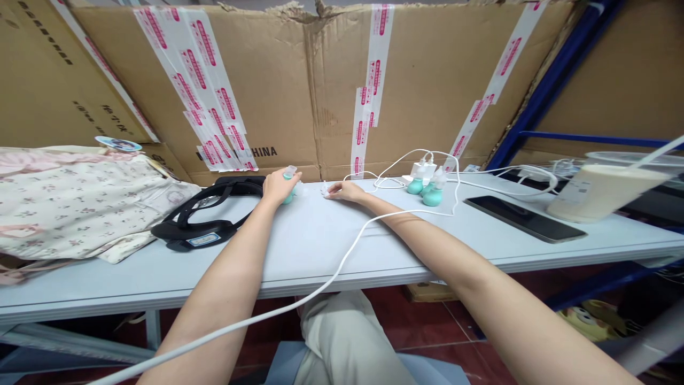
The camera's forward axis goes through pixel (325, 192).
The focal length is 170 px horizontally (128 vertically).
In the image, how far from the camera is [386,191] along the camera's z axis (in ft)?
1.557

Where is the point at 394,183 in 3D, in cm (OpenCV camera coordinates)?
(21.4, -3.7, 51.8)

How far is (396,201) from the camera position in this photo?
0.423 m

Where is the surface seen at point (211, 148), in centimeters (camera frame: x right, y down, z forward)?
(-32.0, -16.2, 46.8)

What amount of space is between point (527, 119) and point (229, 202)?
89.4cm

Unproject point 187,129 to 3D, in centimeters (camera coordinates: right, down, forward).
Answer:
(-35.5, -21.4, 42.8)

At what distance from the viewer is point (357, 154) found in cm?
52.0

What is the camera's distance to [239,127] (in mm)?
441

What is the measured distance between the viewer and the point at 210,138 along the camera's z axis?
0.451 m

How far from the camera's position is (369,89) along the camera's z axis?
410 mm

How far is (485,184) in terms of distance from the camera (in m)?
0.498

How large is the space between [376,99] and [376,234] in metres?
0.435

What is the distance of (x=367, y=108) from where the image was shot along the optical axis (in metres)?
0.440

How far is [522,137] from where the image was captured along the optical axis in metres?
0.502

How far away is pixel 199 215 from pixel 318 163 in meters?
0.371

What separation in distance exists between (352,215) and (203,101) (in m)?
0.498

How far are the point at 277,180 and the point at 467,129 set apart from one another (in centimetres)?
58.6
